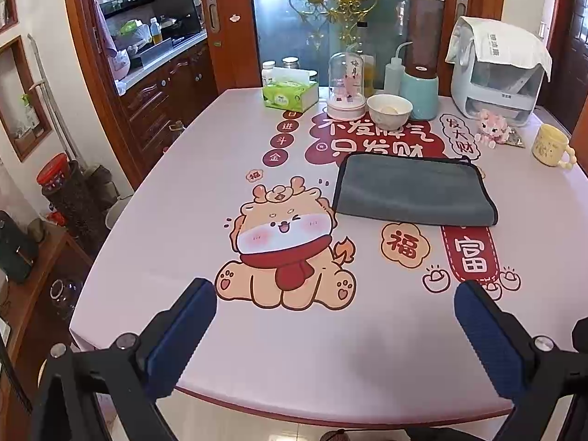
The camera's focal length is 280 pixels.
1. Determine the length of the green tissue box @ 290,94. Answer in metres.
0.159
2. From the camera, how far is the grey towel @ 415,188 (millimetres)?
518
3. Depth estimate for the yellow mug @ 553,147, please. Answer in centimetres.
55.2
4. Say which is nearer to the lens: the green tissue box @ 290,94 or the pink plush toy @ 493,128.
pink plush toy
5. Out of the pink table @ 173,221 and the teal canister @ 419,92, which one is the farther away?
teal canister
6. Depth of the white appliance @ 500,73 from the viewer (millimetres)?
629
